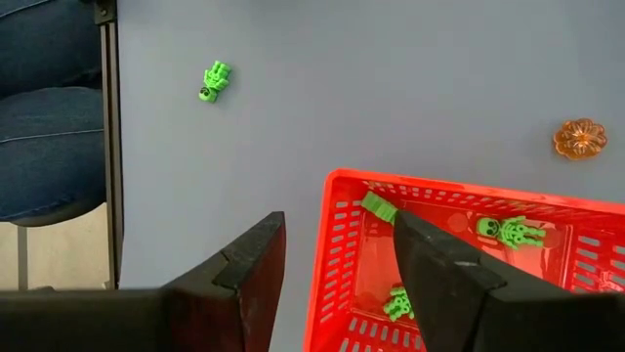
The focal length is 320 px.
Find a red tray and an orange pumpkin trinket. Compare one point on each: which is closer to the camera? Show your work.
Red tray: pixel (457, 219), depth: about 19.9 cm
Orange pumpkin trinket: pixel (578, 138), depth: about 17.6 cm
Depths: 17.6 < 19.9
Answer: orange pumpkin trinket
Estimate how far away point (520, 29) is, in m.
0.19
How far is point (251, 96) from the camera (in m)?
0.26
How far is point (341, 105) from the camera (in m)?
0.23
